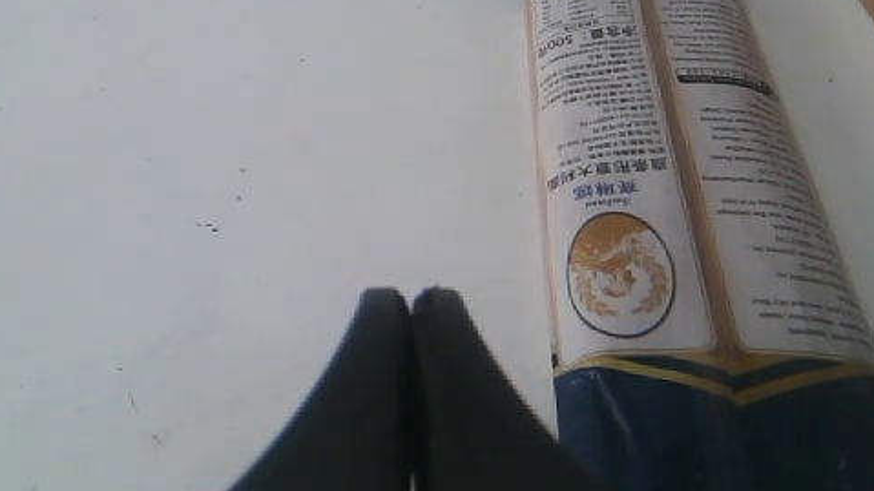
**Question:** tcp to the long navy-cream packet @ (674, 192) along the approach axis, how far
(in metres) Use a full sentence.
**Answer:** Along the tool axis, the long navy-cream packet @ (674, 192) sits beyond the tool tip by 0.142 m.

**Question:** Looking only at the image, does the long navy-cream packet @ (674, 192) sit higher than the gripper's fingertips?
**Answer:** Yes.

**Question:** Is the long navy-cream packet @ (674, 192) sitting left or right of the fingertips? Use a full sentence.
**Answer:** Relative to the gripper, the long navy-cream packet @ (674, 192) is on the right.

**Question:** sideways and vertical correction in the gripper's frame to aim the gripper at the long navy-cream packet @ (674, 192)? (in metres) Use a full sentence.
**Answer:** Aligning the claw with the long navy-cream packet @ (674, 192) in gripper coordinates takes 0.081 m right and 0.044 m down.

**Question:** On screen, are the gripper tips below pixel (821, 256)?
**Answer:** Yes.

